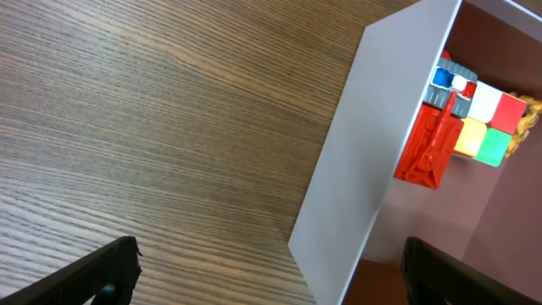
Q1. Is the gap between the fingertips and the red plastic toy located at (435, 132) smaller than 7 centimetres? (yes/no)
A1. no

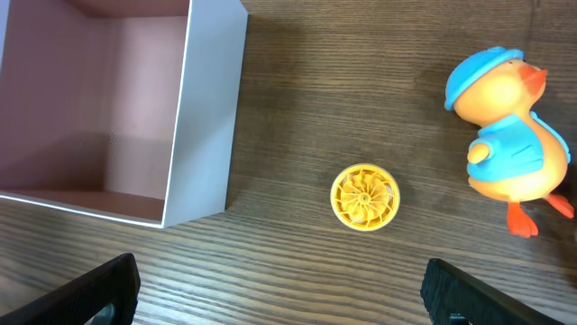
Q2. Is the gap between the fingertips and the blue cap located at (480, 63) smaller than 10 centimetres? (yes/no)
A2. no

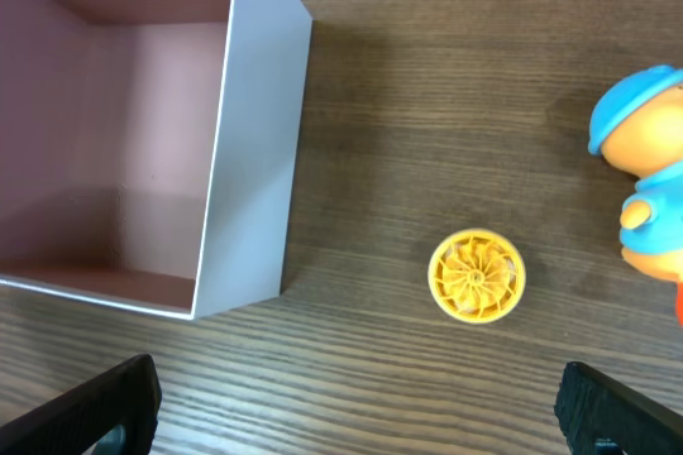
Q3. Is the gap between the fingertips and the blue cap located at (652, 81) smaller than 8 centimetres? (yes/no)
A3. no

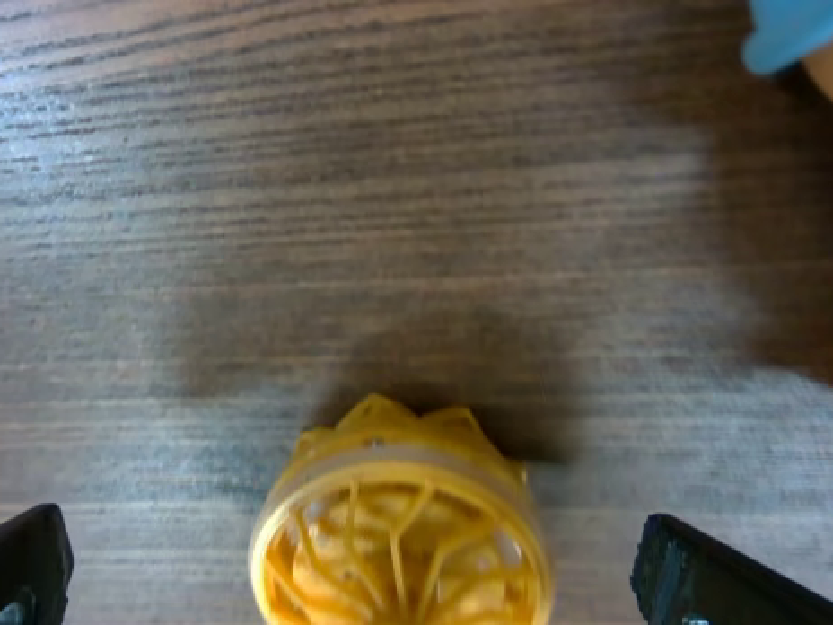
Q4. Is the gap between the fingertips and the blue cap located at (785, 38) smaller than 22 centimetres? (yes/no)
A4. yes

